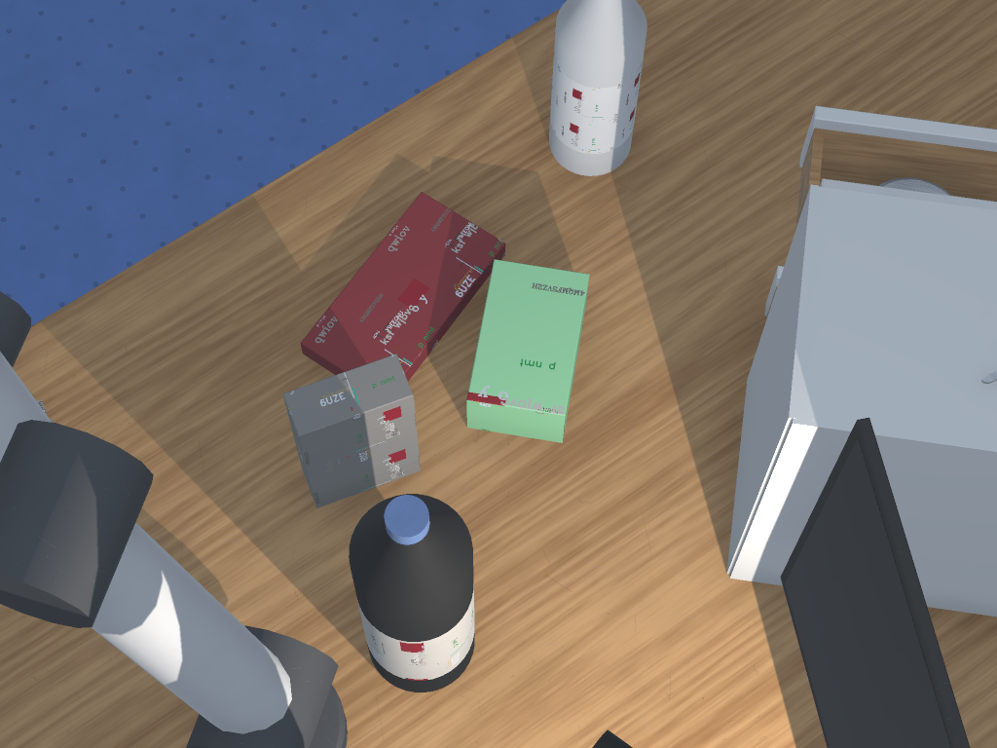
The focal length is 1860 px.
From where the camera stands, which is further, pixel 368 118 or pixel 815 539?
pixel 368 118

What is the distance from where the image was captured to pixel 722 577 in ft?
5.091

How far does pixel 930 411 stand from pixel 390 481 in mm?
516

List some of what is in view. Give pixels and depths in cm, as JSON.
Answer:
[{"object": "bottle", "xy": [415, 590], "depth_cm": 128.5}]

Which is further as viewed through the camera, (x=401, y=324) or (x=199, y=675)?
(x=401, y=324)

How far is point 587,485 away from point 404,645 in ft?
0.892

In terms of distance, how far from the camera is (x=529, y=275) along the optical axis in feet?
5.222

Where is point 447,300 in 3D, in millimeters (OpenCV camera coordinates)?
(-45, -64, 1624)

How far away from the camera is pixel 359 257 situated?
1.668 meters

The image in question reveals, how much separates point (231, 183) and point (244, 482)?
3.328ft

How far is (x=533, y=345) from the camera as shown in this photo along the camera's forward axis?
156.5 centimetres

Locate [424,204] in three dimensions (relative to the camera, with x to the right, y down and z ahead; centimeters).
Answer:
(-6.7, -15.2, 166.2)

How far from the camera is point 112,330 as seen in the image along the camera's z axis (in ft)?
5.375

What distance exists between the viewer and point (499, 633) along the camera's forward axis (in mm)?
1531

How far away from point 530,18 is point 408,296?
1102 millimetres

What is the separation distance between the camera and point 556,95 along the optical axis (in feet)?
5.313

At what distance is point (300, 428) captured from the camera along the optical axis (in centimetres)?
142.3
